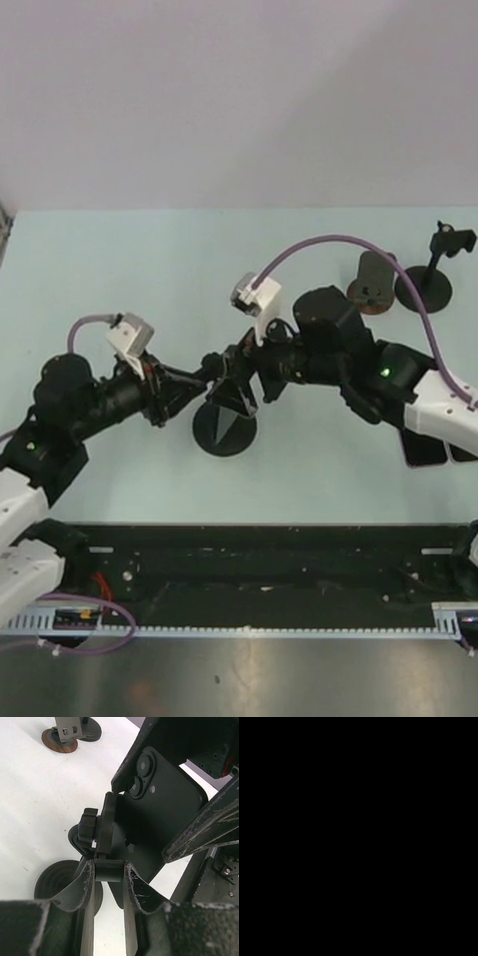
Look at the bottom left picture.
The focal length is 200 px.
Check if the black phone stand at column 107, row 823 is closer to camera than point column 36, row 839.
yes
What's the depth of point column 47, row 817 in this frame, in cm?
Looks like 38.3 centimeters.
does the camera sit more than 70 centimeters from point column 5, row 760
no
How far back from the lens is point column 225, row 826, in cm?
Somewhere near 12.9 centimeters.
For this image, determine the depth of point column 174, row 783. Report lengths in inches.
5.2 inches from the camera.
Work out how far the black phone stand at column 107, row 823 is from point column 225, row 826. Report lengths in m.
roughly 0.085 meters
